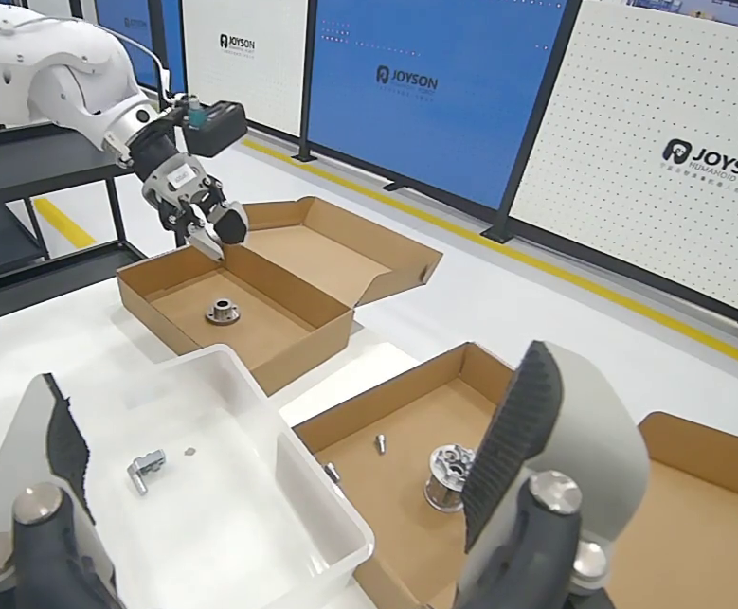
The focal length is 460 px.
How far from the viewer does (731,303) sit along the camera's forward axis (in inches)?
70.64

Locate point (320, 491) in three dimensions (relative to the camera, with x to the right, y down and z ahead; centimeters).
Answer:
(-4.5, 17.2, 40.3)

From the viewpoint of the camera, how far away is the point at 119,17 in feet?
10.53

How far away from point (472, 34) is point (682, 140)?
0.93 m

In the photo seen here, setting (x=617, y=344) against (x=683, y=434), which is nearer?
(x=683, y=434)

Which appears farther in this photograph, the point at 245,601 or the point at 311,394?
the point at 311,394

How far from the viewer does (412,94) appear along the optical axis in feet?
7.49

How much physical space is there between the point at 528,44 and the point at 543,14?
0.11m

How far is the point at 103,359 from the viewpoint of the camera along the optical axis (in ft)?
1.87

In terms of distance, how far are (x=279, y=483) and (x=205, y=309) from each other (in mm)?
324

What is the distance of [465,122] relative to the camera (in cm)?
217.9

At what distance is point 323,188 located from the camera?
7.992 ft

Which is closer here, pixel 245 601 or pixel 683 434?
pixel 245 601

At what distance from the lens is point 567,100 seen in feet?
6.24

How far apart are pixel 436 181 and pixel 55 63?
2.08 m

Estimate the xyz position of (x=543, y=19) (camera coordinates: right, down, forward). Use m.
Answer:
(0.668, -1.090, 1.851)

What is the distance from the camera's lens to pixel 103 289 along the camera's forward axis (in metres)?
0.68

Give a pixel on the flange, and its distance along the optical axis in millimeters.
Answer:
[225, 313], 665 millimeters
